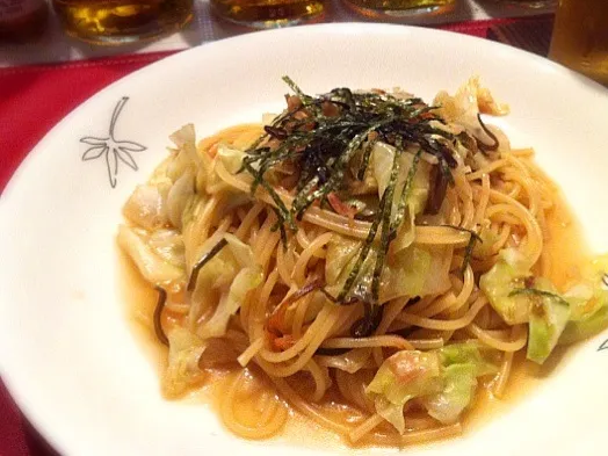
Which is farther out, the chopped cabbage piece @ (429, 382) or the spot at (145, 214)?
The spot at (145, 214).

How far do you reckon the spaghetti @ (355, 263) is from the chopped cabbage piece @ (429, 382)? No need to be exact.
5 centimetres.

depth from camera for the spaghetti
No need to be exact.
39 centimetres.

